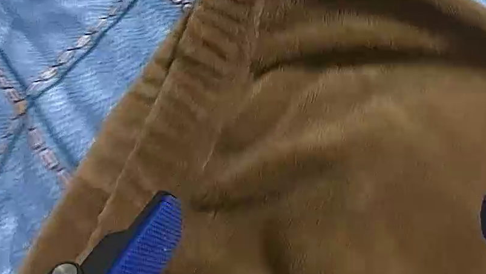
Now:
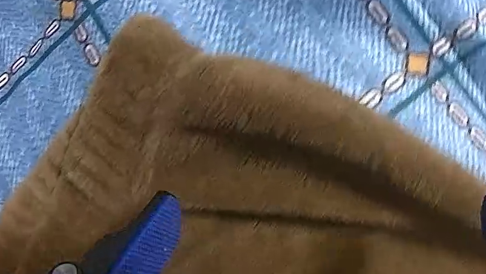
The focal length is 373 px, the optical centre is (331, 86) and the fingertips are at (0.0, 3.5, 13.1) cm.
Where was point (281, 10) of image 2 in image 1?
out of view
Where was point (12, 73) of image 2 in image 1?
[94, 32]
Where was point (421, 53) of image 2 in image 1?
out of view
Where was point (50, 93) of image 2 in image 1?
[138, 33]
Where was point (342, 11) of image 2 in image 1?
out of view
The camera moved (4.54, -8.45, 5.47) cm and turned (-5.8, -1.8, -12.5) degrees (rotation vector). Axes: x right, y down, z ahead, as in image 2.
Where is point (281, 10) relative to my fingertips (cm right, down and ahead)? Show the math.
Match in image 1: out of view, so can't triangulate
Estimated depth ≈ 17.9 cm
Right of the camera = (x − centre x) × depth ÷ focal length = (281 − 331) × 17.9 ÷ 373 = -2.4 cm
Down from the camera = (y − centre y) × depth ÷ focal length = (10 − 86) × 17.9 ÷ 373 = -3.6 cm
From the fingertips = (right, down, depth) − fingertips = (-2.4, -3.6, 17.9) − (0.0, 3.5, 13.1) = (-2.4, -7.1, 4.8) cm
Between the fingers? no
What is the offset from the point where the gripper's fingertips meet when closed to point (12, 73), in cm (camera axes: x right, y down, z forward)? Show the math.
Match in image 1: (94, 32)
Lens distortion: too large to triangulate
Estimated depth ≈ 15.6 cm
Right of the camera ≈ -18.4 cm
Down from the camera ≈ -0.8 cm
From the fingertips = (right, down, depth) − fingertips = (-18.4, -0.8, 15.6) − (0.0, 3.5, 13.1) = (-18.4, -4.3, 2.5) cm
Between the fingers? no
